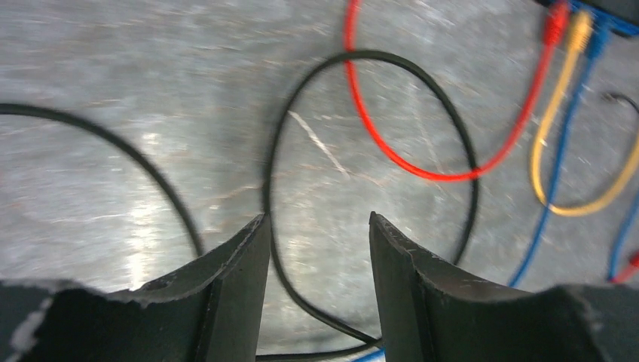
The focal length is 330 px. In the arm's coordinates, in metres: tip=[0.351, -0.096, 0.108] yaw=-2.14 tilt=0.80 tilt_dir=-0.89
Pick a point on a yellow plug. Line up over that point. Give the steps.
Yellow plug: pixel (582, 23)
Spot straight below the gripper: (280, 190)
Error right in the picture ~ 0.278 m
Error up in the picture ~ 0.143 m
Picture right, in the arm's axes = (cos(yaw), sin(yaw)) = (cos(-2.14), sin(-2.14)) = (-0.539, -0.842)
Picture up, in the arm's axes = (-sin(yaw), cos(yaw)) = (0.842, -0.539)
Move = error right * picture right + error up * picture up = 0.278 * (-0.539, -0.842) + 0.143 * (0.842, -0.539) = (-0.029, -0.311) m
Goal = tip + move = (0.351, -0.096) + (-0.029, -0.311) = (0.322, -0.407) m
Distance to move = sqrt((-0.029)**2 + (-0.311)**2) = 0.312 m
Lined up to begin with (within 0.02 m)? 0.312 >= 0.02, so no
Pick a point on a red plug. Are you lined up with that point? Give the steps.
Red plug: pixel (557, 19)
Spot straight below the gripper: (280, 190)
Error right in the picture ~ 0.250 m
Error up in the picture ~ 0.145 m
Picture right, in the arm's axes = (cos(yaw), sin(yaw)) = (cos(-2.14), sin(-2.14)) = (-0.539, -0.842)
Picture up, in the arm's axes = (-sin(yaw), cos(yaw)) = (0.842, -0.539)
Move = error right * picture right + error up * picture up = 0.250 * (-0.539, -0.842) + 0.145 * (0.842, -0.539) = (-0.013, -0.289) m
Goal = tip + move = (0.351, -0.096) + (-0.013, -0.289) = (0.338, -0.385) m
Distance to move = sqrt((-0.013)**2 + (-0.289)**2) = 0.289 m
Lined up (within 0.02 m)? 0.289 >= 0.02, so no
